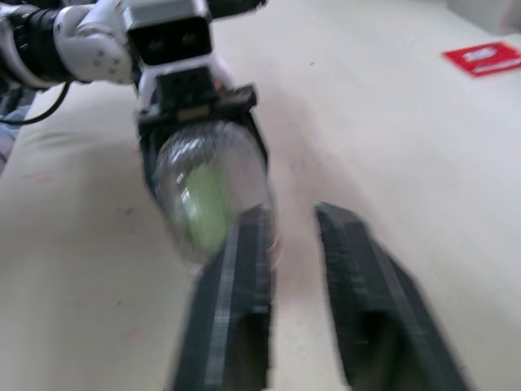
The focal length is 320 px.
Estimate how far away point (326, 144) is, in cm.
29.2
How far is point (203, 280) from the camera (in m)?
0.067
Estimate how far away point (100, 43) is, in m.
0.247
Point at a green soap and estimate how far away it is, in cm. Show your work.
Location: (207, 205)
Edges: (187, 215), (228, 204)
Span in the image = sqrt((228 - 187)^2 + (215 - 204)^2) = 42 px
True span ≈ 1.7 cm
Depth = focal length * true span / span in the image = 320 * 1.7 / 42 = 13.0 cm
